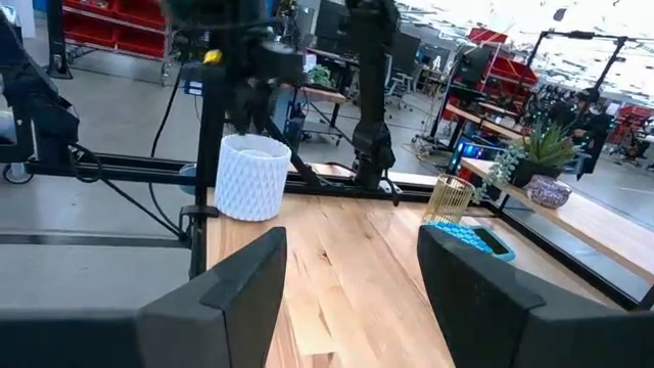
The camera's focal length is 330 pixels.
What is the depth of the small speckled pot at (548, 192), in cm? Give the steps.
Actual size ~ 6.9 cm
Edges: (529, 183), (567, 201)
Apparent size = sqrt((567 - 529)**2 + (201 - 183)**2) = 42 px
Distance from the camera = focal length * actual size / apparent size = 330 * 6.9 / 42 = 54.2 cm
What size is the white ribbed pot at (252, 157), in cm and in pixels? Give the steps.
Actual size ~ 14.6 cm
Edges: (247, 219), (257, 135)
Apparent size = sqrt((257 - 247)**2 + (219 - 135)**2) = 85 px
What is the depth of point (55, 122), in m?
0.517
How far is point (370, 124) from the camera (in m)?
0.709
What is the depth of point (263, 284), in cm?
7.5
